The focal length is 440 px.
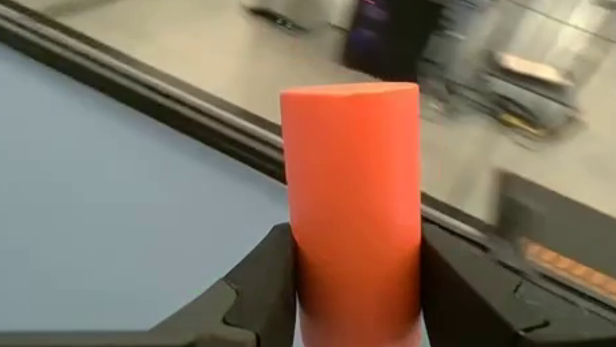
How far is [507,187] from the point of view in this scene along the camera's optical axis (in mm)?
1904

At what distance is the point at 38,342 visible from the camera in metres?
0.04

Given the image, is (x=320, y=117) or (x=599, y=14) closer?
(x=320, y=117)

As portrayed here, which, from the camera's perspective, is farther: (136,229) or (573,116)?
(573,116)

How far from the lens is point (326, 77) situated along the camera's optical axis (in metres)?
2.12

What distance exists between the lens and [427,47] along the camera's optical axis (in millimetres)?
2196

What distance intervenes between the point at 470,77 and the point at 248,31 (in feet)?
4.44

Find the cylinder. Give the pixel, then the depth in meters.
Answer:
(353, 167), 0.085 meters

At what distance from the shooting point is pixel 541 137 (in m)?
2.36

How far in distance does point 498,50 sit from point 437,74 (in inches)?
21.80

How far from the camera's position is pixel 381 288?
0.09 m

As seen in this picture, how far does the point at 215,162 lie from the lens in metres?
0.33

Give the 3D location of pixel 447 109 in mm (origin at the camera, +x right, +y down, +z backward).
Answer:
(754, -346, -2340)

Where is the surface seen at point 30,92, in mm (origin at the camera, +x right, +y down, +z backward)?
(-215, -63, -335)

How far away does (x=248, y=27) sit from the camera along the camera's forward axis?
2.27 m

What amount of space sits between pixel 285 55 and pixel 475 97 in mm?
1148

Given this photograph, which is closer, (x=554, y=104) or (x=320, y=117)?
(x=320, y=117)

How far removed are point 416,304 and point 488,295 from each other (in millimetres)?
31
